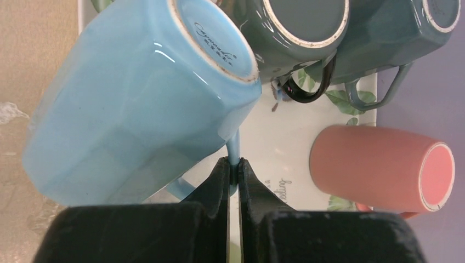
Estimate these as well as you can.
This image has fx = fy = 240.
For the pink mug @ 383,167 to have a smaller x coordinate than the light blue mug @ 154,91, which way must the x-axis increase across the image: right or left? left
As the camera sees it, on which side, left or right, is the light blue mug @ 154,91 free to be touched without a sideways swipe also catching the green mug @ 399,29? left
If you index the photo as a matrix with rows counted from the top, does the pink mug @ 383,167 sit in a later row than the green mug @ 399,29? yes
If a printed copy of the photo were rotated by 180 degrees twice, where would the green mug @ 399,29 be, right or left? right
